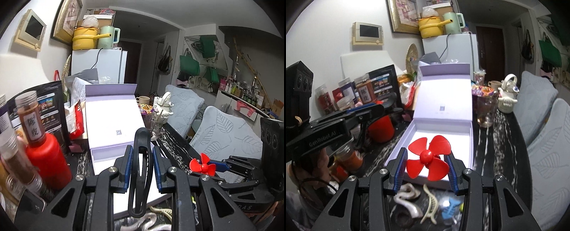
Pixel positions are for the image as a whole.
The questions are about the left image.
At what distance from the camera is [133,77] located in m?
3.70

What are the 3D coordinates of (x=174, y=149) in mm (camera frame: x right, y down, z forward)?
(148, 132, 467)

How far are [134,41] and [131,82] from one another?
1.55m

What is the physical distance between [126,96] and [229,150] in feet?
1.89

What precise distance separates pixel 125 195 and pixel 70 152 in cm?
26.8

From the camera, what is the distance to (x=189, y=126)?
0.76 metres

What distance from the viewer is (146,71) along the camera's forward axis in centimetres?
326.8

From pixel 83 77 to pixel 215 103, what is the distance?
1.81 metres

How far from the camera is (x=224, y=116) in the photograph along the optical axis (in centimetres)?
47.7

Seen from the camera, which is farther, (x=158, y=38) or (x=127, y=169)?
(x=158, y=38)

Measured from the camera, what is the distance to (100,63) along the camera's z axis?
80.7 cm

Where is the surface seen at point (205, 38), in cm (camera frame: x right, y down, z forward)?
(130.0, -166.1, 143.1)

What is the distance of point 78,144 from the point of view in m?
0.35

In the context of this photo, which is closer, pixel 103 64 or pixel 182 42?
pixel 103 64

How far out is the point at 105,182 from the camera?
0.207 ft

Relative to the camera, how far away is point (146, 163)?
0.371 feet

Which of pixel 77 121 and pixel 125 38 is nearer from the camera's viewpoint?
pixel 77 121
